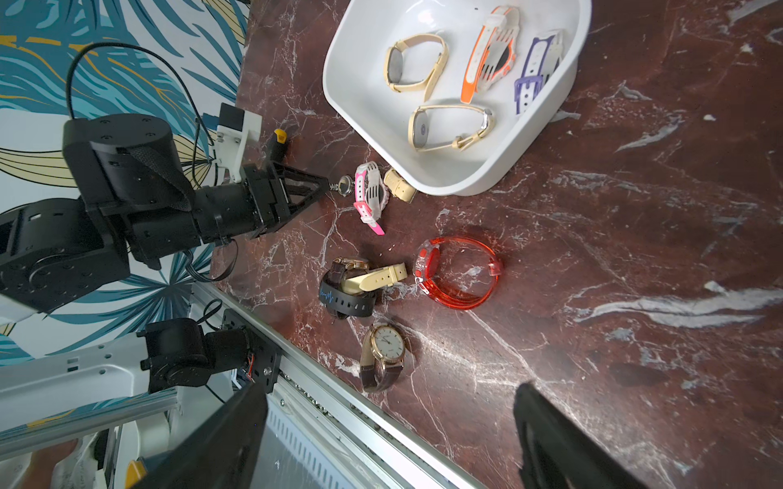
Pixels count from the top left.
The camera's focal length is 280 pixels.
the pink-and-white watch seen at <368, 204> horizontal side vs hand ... left
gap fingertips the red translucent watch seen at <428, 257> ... 0.170 m
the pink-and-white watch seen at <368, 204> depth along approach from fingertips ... 0.229 m
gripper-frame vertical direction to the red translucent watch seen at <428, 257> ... down
